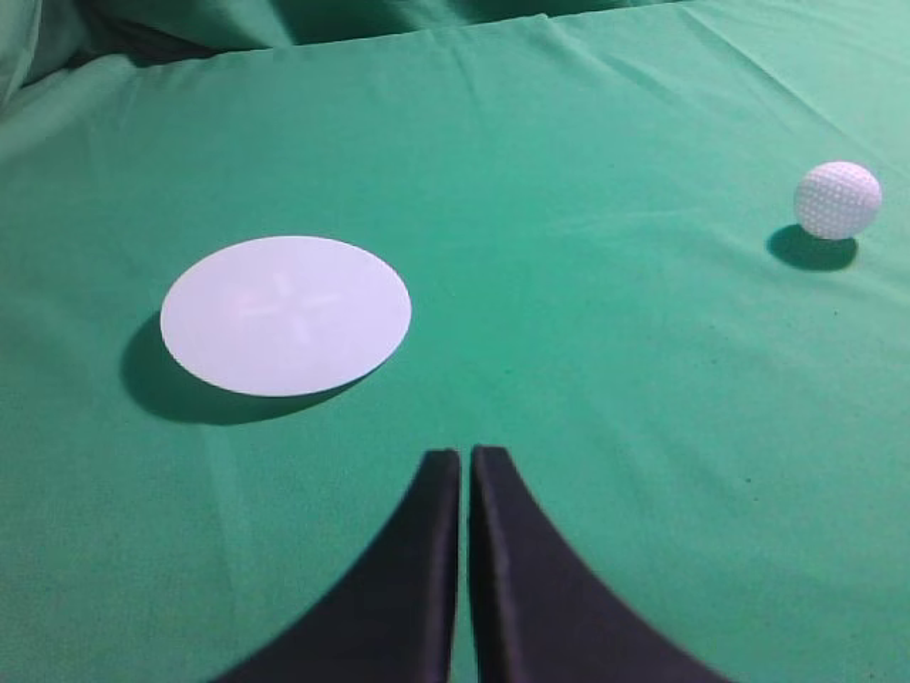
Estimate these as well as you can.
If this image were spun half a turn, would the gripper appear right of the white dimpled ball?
Yes
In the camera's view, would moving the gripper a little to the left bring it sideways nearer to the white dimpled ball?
No
